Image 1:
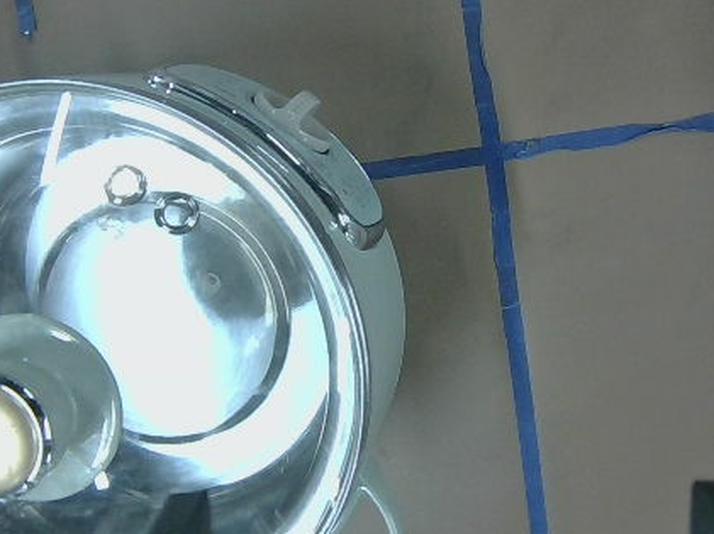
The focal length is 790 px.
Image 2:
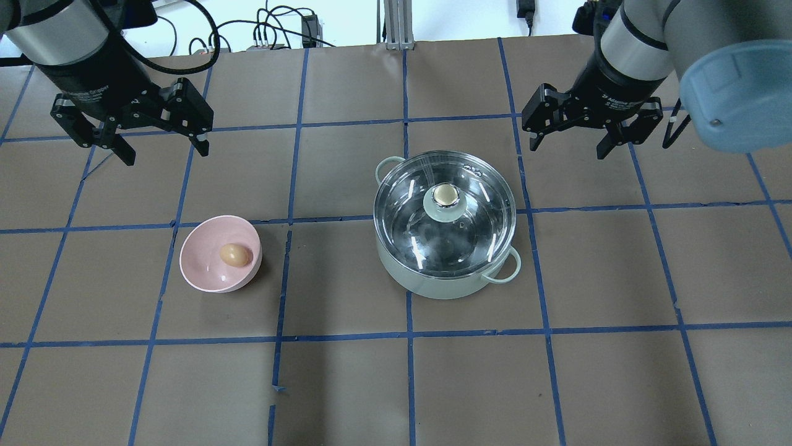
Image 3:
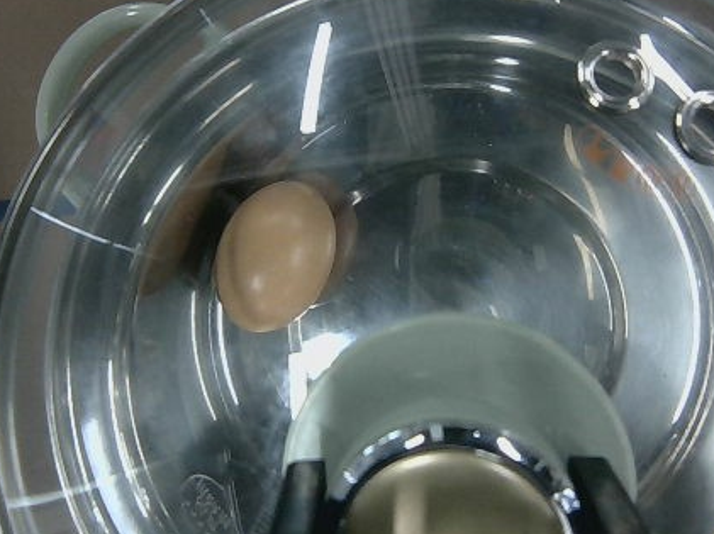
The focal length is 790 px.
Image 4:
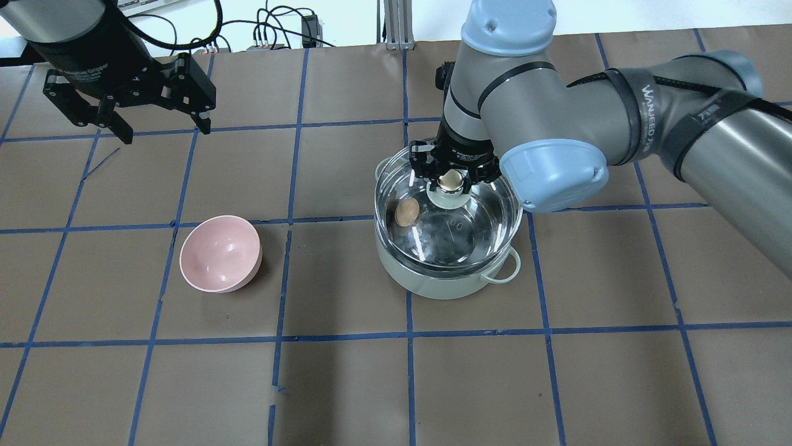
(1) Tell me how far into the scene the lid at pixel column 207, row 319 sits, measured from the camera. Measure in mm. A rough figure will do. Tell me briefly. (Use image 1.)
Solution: Around 407mm.
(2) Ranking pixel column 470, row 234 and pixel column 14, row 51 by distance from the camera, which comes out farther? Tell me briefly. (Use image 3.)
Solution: Farther: pixel column 14, row 51
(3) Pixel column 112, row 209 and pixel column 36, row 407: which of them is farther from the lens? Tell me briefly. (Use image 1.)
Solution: Pixel column 112, row 209 is deeper.
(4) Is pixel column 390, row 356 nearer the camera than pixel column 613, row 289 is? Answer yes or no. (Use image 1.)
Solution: Yes.
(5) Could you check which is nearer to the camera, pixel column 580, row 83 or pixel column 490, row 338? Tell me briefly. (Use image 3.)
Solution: Pixel column 490, row 338 sits closer.
